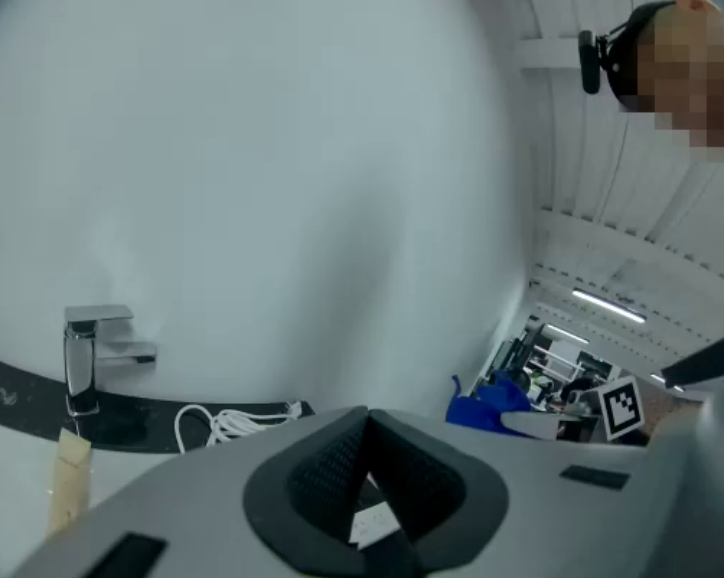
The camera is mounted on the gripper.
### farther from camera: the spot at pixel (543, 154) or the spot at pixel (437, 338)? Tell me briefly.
Looks like the spot at pixel (543, 154).

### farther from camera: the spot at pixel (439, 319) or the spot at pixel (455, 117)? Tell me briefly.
Looks like the spot at pixel (439, 319).

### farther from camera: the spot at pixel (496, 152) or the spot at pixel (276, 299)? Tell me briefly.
Looks like the spot at pixel (496, 152).

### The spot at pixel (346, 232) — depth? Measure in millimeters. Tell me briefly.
Approximately 646 mm.

